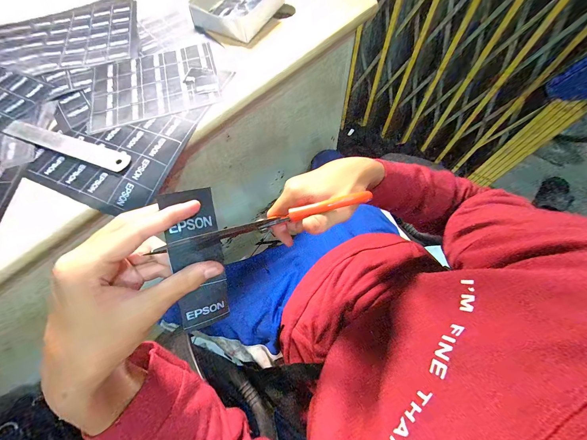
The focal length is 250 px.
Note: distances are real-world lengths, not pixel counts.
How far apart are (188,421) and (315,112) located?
0.633 m

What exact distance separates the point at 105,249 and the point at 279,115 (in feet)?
1.468

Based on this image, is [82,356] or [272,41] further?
[272,41]

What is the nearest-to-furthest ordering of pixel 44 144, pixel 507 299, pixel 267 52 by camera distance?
pixel 507 299, pixel 44 144, pixel 267 52

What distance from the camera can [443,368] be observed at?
0.189 metres

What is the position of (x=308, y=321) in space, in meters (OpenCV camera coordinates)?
(0.025, 0.167, 0.407)

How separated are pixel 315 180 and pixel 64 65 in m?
0.522

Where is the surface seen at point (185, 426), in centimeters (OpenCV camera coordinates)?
(-10.1, 19.4, 23.2)

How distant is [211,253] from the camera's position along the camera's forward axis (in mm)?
204

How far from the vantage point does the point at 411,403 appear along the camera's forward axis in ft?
0.628

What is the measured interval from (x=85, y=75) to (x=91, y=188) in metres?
0.250

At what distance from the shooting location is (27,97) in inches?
16.01

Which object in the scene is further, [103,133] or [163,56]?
[163,56]

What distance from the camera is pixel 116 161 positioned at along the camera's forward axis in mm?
340

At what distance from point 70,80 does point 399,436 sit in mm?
659

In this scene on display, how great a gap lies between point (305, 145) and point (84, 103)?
0.488m

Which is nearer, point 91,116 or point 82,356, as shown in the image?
point 82,356

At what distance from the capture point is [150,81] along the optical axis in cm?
41.6

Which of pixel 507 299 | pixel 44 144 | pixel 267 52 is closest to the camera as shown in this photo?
pixel 507 299

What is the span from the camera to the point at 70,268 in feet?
0.475

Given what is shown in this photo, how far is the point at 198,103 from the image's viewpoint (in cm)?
39.0

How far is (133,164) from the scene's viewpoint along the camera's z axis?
1.126 ft

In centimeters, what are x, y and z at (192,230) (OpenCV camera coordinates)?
(-8.0, 0.8, 19.4)
